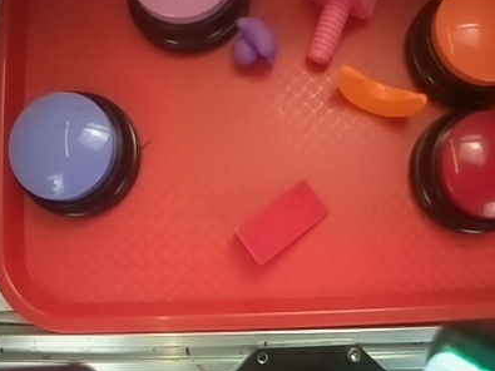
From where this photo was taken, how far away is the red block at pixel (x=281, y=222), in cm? 28.0
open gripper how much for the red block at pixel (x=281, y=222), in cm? 3.0
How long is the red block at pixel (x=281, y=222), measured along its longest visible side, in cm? 6.2
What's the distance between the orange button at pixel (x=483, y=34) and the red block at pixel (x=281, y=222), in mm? 181
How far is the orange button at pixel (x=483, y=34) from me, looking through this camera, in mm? 260
